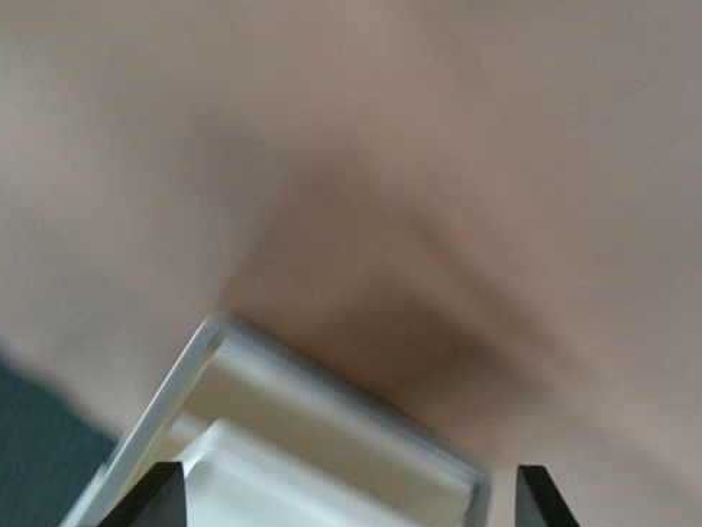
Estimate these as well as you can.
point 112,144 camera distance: 34.5 centimeters
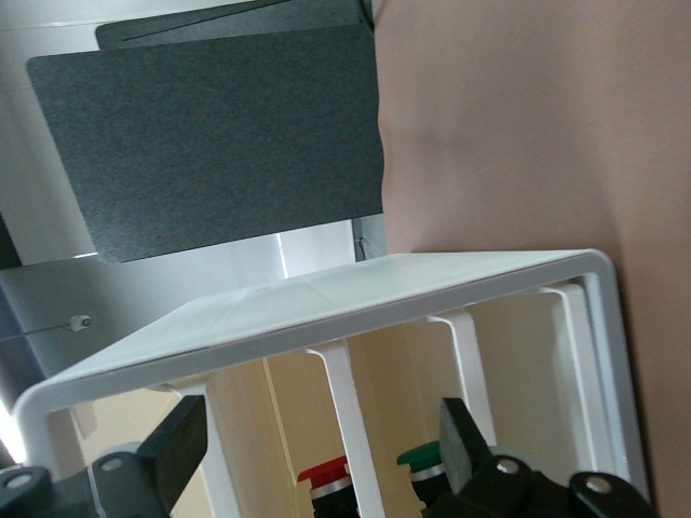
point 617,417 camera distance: 22.8 centimeters
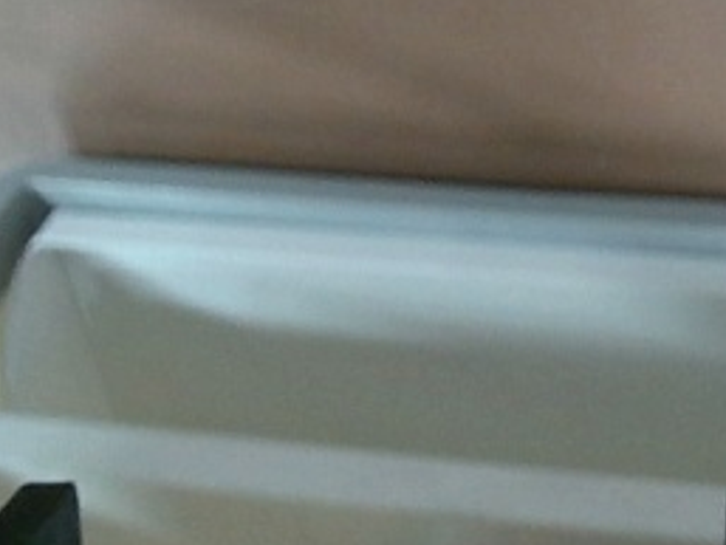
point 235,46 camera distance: 26.7 centimeters
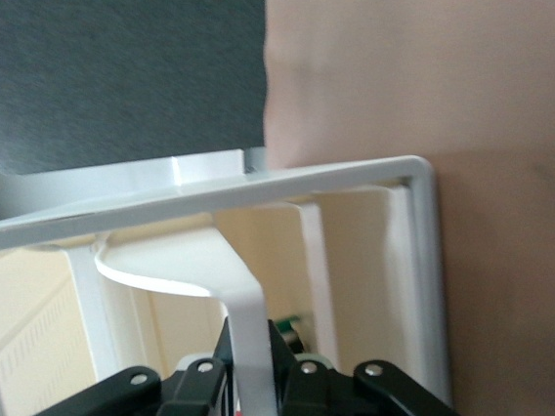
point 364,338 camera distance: 32.7 centimeters
